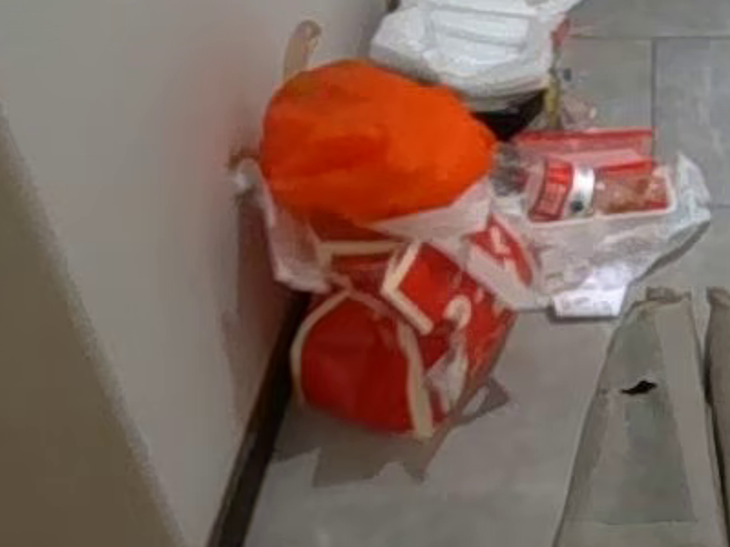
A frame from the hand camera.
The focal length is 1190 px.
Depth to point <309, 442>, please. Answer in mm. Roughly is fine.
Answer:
1150
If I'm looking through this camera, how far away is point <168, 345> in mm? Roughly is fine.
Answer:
940
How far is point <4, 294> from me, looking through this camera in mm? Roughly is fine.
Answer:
401
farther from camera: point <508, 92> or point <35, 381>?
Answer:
point <508, 92>
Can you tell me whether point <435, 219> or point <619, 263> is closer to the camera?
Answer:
point <435, 219>
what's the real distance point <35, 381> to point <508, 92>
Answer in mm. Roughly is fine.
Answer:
1068
